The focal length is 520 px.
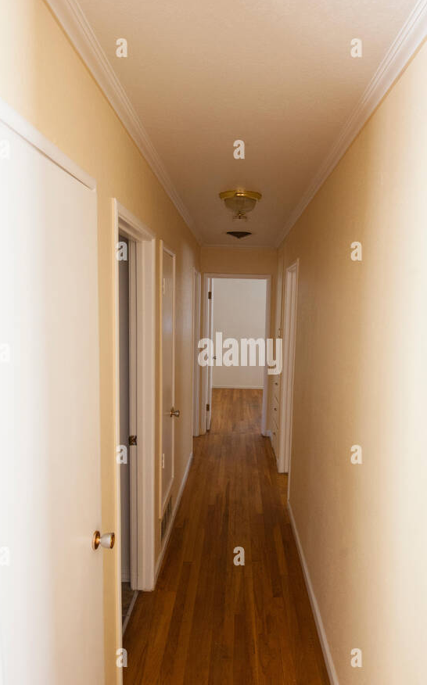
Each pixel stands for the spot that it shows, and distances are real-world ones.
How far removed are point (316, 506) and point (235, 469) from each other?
267 cm

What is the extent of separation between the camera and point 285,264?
5537 millimetres

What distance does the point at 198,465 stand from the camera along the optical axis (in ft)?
18.6

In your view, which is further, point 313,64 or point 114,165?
point 114,165

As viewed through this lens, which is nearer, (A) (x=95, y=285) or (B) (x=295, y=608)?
(A) (x=95, y=285)

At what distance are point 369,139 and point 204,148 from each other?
3.06 feet

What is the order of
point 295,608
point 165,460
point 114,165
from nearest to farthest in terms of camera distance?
point 114,165 < point 295,608 < point 165,460

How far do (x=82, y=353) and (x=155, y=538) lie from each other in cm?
193

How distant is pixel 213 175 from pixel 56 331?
6.88 feet

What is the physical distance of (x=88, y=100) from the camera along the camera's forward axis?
1.70 m

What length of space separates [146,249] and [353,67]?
1.45 metres

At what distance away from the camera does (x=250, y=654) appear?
246 centimetres

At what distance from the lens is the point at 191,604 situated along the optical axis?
9.56 feet

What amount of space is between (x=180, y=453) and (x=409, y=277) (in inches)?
138

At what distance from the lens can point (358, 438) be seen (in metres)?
1.96

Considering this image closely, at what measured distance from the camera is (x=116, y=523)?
210 cm

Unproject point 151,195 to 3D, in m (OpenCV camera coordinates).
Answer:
(-0.33, -0.79, 2.92)

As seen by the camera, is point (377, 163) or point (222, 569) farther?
point (222, 569)

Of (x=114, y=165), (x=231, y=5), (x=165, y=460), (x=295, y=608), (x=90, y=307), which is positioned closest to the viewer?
(x=231, y=5)

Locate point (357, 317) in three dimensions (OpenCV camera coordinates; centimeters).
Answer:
(59, -10, 211)

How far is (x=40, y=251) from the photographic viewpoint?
4.16 ft

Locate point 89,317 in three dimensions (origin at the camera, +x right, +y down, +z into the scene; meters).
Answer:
(-0.39, -0.08, 1.68)

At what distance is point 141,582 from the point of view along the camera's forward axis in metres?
3.02
